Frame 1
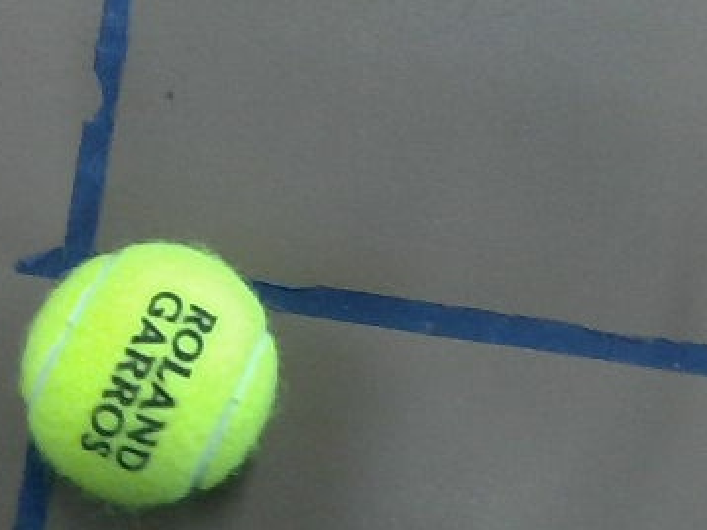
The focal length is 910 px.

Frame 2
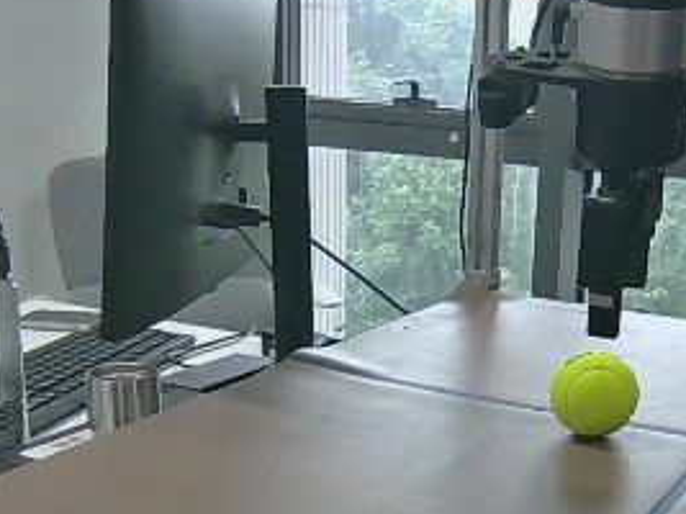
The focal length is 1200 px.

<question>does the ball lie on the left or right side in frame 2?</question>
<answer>right</answer>
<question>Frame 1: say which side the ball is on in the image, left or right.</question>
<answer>left</answer>
